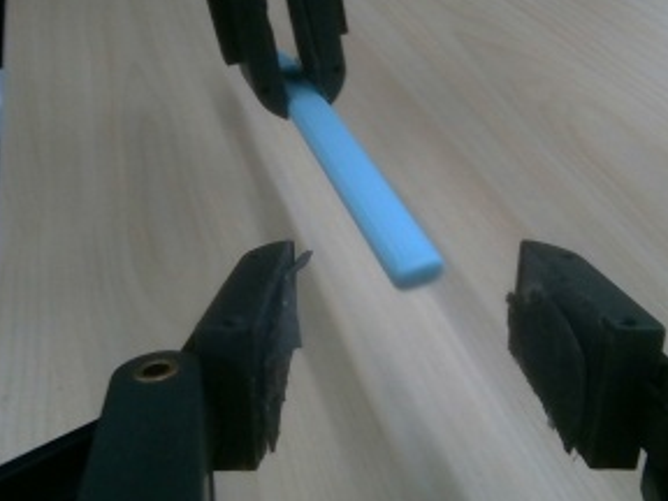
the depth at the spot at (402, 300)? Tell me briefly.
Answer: About 17.2 cm from the camera.
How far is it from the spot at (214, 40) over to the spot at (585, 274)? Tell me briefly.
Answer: Looks like 26.1 cm.
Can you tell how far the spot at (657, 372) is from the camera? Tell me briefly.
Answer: It's 6.8 cm away.
